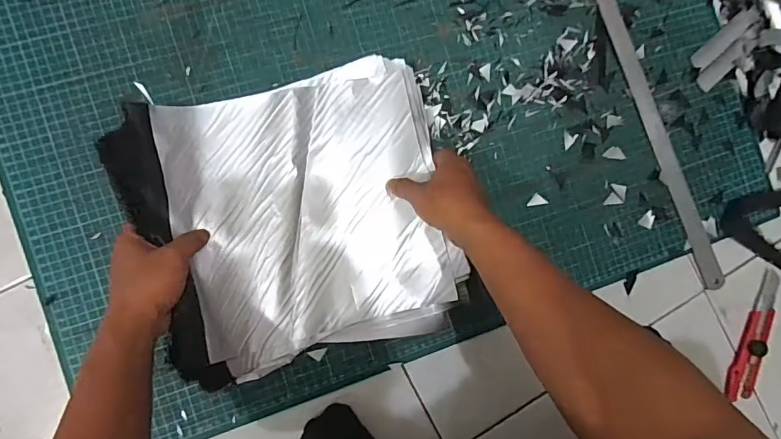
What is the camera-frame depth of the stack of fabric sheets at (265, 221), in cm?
48.5
